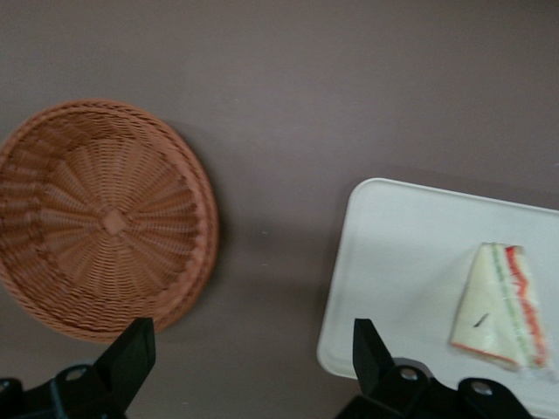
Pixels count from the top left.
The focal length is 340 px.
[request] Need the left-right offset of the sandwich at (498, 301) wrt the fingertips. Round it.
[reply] 11 inches right
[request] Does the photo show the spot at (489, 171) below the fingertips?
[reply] no
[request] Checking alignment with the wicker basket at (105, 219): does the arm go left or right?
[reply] left
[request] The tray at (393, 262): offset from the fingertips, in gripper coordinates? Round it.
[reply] 6 inches right / 2 inches down / 10 inches forward
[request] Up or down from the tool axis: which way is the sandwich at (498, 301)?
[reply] down
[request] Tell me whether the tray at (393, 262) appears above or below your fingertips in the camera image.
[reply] above
